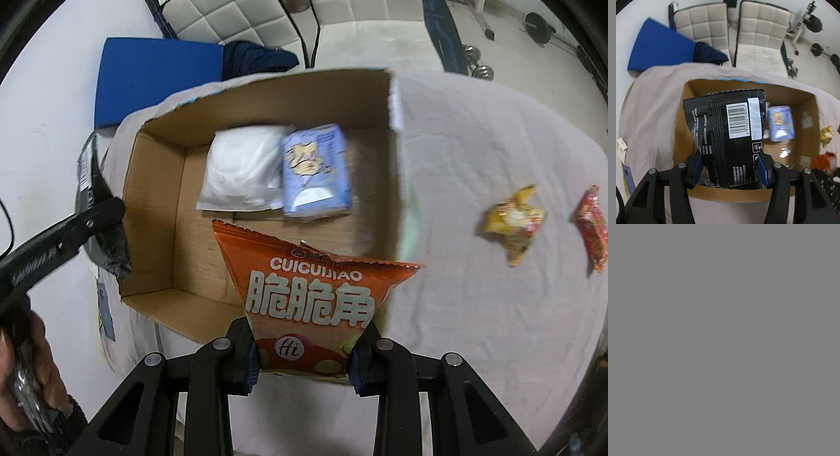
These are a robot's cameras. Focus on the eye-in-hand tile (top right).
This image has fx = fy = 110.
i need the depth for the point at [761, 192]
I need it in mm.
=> 178 mm.
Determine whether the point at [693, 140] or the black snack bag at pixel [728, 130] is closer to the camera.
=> The black snack bag at pixel [728, 130].
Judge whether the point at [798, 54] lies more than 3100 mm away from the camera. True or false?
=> False.
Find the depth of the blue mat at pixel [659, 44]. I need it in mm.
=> 377 mm.
